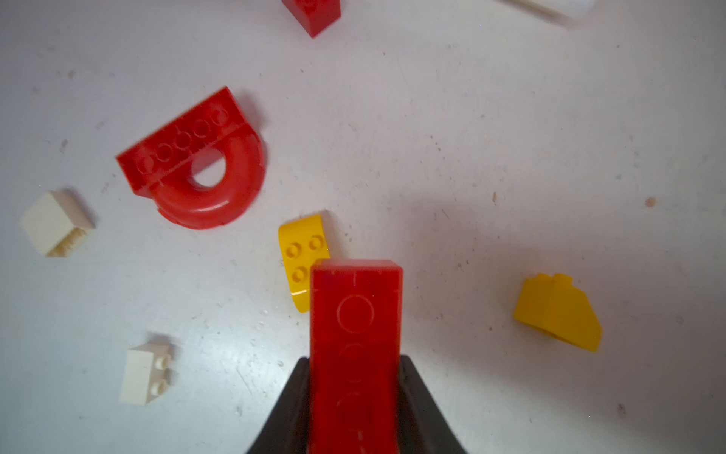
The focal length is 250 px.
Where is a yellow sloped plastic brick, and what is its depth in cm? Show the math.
Location: (553, 306)
Edges: (553, 336), (572, 285)
Size in pixels = sqrt((572 - 553)^2 + (336 - 285)^2) = 54 px
Actual size ≈ 3.1 cm
Depth = focal length * actual size / size in pixels = 250 * 3.1 / 54 = 14.4 cm
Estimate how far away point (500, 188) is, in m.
0.195
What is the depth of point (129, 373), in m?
0.175
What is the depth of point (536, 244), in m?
0.187
